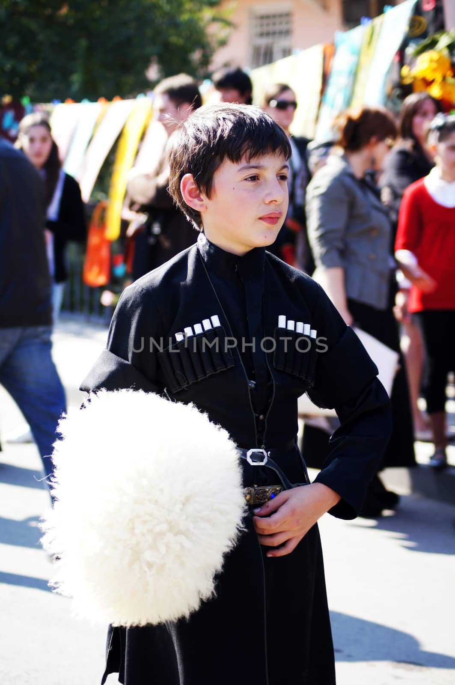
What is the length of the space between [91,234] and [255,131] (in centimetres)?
838

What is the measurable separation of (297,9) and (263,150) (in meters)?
17.3

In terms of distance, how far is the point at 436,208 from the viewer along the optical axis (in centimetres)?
478

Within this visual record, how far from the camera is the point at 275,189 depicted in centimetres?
186

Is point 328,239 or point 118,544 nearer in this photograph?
point 118,544

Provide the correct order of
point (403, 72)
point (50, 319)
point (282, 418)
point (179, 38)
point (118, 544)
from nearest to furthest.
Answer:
point (118, 544), point (282, 418), point (50, 319), point (403, 72), point (179, 38)

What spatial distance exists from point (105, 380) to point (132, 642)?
0.58m

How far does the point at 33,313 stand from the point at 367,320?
5.78 feet

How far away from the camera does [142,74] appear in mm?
15148

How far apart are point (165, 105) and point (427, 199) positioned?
5.22 ft

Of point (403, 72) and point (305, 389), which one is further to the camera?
point (403, 72)

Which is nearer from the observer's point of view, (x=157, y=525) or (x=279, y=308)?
(x=157, y=525)

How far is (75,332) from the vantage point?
10312mm

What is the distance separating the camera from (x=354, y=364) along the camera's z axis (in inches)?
77.1

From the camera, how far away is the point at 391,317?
461 cm

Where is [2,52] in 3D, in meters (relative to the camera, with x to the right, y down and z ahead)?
(-4.06, -5.23, 14.98)

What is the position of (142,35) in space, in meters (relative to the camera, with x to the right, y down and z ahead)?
(-1.52, -5.49, 14.84)

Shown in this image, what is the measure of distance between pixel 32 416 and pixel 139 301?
7.49ft

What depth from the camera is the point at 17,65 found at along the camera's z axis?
1470 centimetres

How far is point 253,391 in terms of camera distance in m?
1.86

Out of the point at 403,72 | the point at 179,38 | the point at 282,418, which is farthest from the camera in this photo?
the point at 179,38

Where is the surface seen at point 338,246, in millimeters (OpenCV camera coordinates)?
(588, -506, 4387)

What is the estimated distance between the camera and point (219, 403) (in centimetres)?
185
